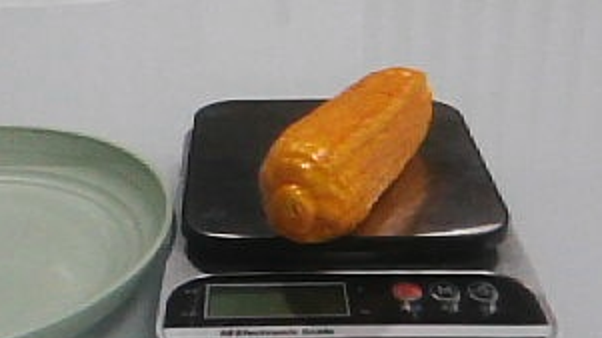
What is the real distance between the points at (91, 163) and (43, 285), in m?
0.091
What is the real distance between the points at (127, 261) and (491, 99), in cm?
29.2
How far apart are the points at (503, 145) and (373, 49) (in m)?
0.185
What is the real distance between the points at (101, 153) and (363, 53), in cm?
28.5
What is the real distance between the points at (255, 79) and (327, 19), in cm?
14.6
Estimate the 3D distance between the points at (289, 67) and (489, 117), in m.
0.156
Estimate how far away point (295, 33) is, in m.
0.763
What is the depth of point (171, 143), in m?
0.580
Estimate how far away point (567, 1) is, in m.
0.835
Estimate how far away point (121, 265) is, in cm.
43.5
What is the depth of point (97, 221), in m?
0.472
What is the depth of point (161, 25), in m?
0.783
